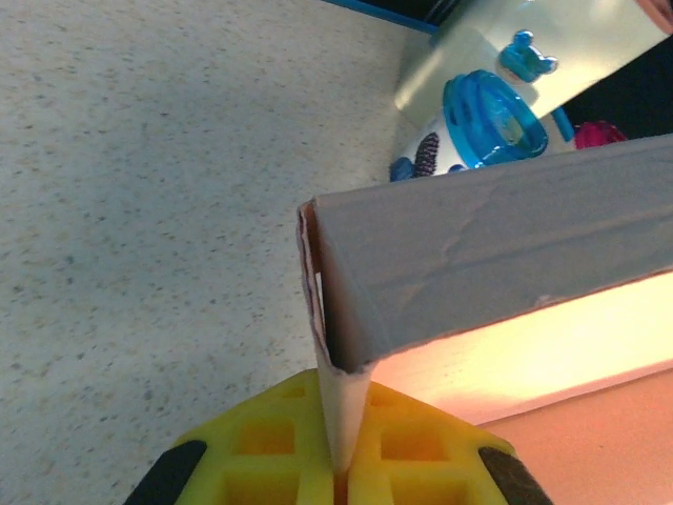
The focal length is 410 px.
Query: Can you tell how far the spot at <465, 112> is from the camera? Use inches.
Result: 11.7
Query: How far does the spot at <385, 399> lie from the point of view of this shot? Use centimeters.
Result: 7.9
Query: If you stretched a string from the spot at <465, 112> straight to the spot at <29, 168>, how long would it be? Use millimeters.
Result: 279
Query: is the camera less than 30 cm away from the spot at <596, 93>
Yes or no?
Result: No
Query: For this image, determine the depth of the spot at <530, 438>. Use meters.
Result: 0.146
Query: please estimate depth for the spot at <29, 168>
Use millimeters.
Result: 225
